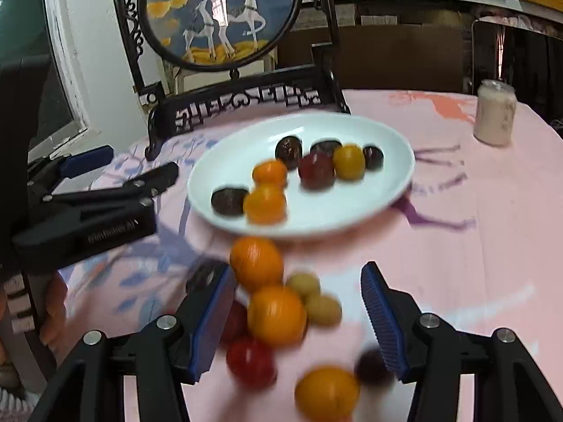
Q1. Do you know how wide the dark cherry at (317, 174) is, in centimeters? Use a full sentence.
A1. The estimated width of the dark cherry at (317, 174) is 3.7 centimeters.

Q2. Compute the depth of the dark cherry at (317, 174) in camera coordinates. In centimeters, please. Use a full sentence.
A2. Seen from the camera, the dark cherry at (317, 174) lies at a depth of 27.6 centimeters.

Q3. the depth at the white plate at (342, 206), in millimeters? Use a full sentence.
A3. From the viewpoint of this photo, the white plate at (342, 206) is 267 millimeters away.

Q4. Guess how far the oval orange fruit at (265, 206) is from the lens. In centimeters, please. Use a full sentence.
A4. The oval orange fruit at (265, 206) lies at roughly 23.6 centimeters from the camera.

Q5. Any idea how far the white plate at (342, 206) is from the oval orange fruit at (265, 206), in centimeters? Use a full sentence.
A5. distance from the white plate at (342, 206) to the oval orange fruit at (265, 206) is roughly 7.8 centimeters

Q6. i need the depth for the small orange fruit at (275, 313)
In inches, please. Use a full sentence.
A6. In camera coordinates, the small orange fruit at (275, 313) has a depth of 6.0 inches.

